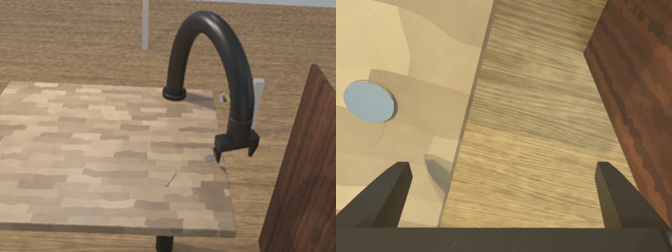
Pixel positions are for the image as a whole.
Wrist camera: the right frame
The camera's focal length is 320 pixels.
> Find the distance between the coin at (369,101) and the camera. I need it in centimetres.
Roughly 15.7 centimetres
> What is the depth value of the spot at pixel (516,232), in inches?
Roughly 4.2 inches
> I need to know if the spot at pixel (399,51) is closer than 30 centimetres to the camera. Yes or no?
Yes
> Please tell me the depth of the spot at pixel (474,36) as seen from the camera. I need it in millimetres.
Roughly 138 millimetres
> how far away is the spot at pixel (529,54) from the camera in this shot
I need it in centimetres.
Roughly 112.0 centimetres
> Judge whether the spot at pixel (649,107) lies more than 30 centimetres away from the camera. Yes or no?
Yes
